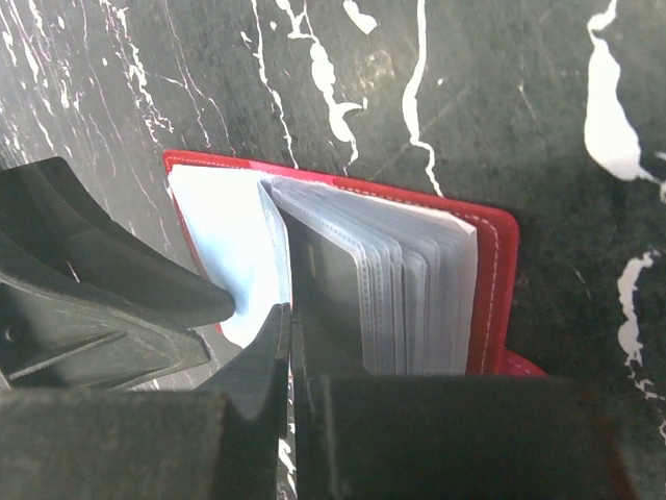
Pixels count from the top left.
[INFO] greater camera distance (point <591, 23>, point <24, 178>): point <24, 178>
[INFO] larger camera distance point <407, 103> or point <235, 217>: point <235, 217>
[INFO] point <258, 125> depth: 6 in
